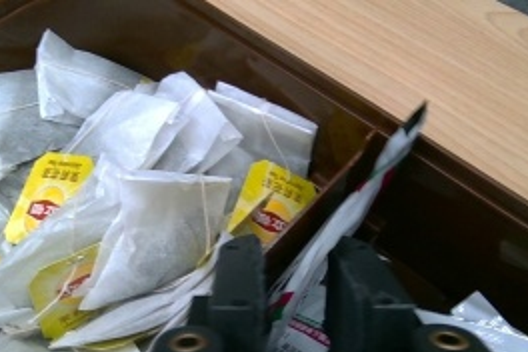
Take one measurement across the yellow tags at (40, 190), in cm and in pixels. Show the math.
Real size ≈ 3.2 cm
Edges: (6, 225), (77, 154)
Apparent size = √((77 - 6)² + (225 - 154)²) = 100 px
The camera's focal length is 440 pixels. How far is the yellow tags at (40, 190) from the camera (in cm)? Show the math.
Depth = focal length × real size / apparent size = 440 × 3.2 / 100 = 14.1 cm
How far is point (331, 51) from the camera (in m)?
0.23
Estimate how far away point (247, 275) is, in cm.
8.4
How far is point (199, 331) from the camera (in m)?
0.07
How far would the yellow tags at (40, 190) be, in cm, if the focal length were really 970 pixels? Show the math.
Depth = focal length × real size / apparent size = 970 × 3.2 / 100 = 31.0 cm
